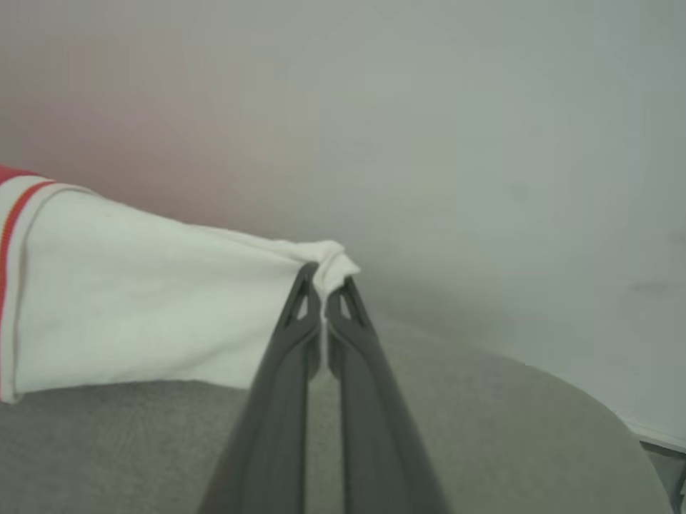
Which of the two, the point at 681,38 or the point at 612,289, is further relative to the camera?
the point at 612,289

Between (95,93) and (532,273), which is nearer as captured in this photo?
(95,93)

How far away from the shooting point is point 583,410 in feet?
1.039

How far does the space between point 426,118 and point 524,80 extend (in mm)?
73

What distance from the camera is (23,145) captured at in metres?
0.352

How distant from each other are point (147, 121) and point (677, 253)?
540 mm

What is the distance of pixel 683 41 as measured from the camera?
0.762 feet

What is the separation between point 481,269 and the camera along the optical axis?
0.411 m

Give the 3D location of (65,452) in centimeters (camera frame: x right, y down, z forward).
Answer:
(-13.1, 9.3, 15.2)

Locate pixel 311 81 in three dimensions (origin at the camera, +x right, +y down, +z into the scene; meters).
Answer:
(-0.025, -0.141, 0.277)

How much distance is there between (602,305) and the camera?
43.3 centimetres

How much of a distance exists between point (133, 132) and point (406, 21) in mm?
268

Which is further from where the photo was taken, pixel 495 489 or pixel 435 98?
pixel 435 98

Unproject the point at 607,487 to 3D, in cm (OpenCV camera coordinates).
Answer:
(19.8, 17.2, 26.4)

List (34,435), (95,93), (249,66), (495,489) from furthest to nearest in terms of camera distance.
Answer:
1. (95,93)
2. (249,66)
3. (495,489)
4. (34,435)

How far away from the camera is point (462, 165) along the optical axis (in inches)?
12.55

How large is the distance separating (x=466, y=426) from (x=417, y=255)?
0.658ft

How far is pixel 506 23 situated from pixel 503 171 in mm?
120

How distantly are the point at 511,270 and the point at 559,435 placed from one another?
181mm

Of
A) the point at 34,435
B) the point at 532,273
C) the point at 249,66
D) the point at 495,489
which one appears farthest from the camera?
the point at 532,273

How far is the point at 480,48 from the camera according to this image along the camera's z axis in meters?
0.250

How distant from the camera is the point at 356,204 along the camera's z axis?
1.189 ft

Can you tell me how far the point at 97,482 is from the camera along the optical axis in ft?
0.489
